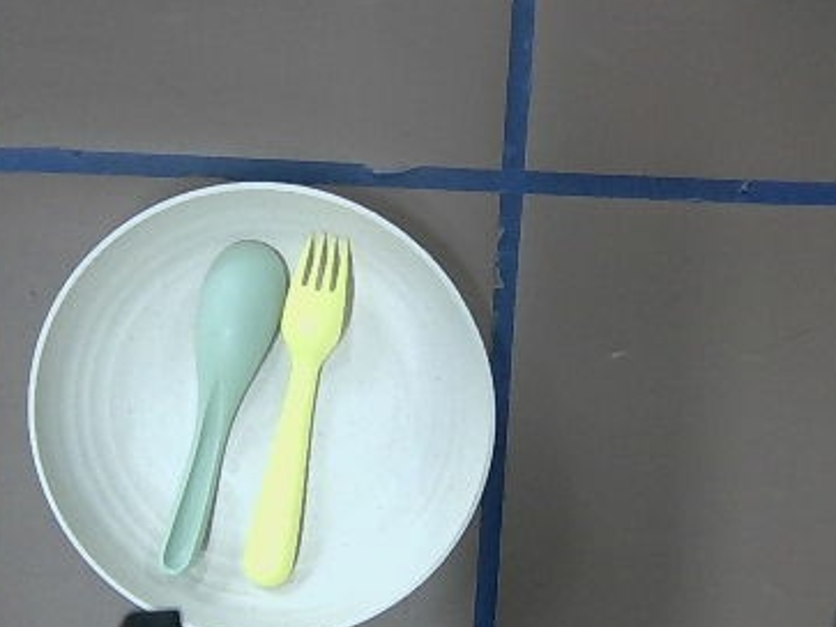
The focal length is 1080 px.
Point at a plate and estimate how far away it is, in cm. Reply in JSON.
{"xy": [406, 413], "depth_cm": 48.0}
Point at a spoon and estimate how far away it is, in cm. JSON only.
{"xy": [242, 289], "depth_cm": 45.7}
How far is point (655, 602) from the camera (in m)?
0.496
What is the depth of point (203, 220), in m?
0.458
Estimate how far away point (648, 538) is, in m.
0.491
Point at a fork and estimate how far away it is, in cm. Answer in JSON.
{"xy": [314, 310], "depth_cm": 45.9}
